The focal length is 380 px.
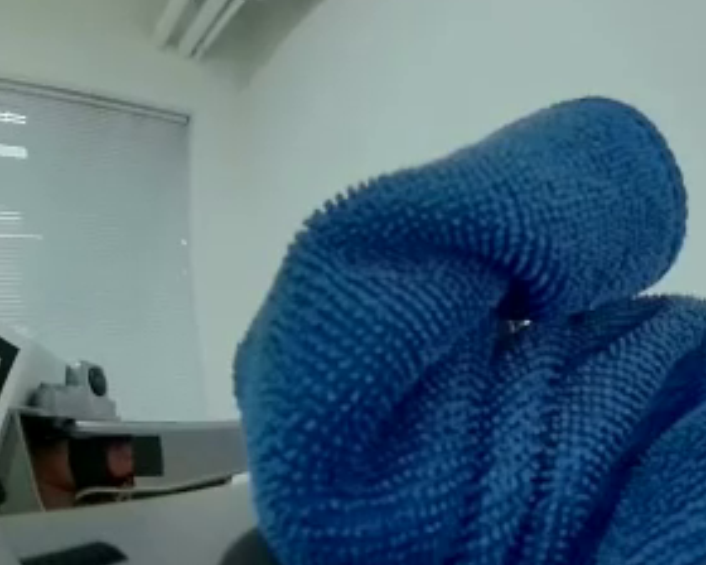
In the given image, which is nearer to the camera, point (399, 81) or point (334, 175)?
point (399, 81)

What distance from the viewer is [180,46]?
75.79 inches

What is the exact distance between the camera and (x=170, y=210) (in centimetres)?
189.5

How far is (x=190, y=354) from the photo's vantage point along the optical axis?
1849 mm

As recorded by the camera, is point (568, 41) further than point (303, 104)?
No

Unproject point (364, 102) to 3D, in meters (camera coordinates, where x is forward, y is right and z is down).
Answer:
(1.289, 0.013, -0.630)

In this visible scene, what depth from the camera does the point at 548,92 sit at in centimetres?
75.3

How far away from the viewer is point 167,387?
69.58 inches

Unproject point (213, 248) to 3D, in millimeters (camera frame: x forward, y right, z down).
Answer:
(1970, -697, -159)

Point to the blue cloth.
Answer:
[518,409]

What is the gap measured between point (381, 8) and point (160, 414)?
1.90 metres

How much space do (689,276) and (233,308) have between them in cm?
187.0

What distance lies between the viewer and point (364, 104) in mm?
1285

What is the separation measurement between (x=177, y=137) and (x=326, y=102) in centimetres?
93.0

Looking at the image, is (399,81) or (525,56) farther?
(399,81)

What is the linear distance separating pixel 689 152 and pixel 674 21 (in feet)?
1.02

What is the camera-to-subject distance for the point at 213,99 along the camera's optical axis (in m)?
2.07

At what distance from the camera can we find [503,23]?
83.9 cm
